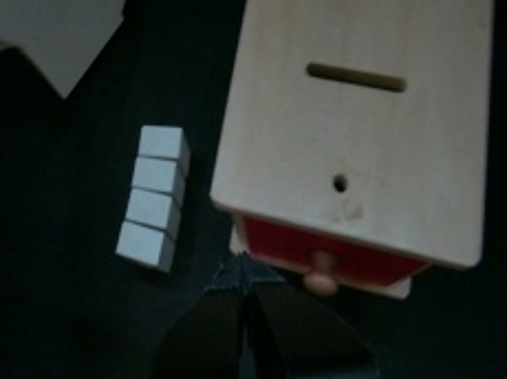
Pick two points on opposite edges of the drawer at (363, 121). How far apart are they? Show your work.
True size ≈ 14.9 cm
Opposite edges: (226, 110), (485, 132)
Size in pixels = √((485 - 226)² + (132 - 110)²) = 260 px
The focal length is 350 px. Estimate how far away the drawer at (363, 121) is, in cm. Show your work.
Depth = focal length × true size / size in pixels = 350 × 14.9 / 260 = 20.1 cm
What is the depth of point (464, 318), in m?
0.28
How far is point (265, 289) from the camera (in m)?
0.11
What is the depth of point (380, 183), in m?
0.20
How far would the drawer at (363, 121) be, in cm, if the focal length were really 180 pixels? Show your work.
Depth = focal length × true size / size in pixels = 180 × 14.9 / 260 = 10.3 cm
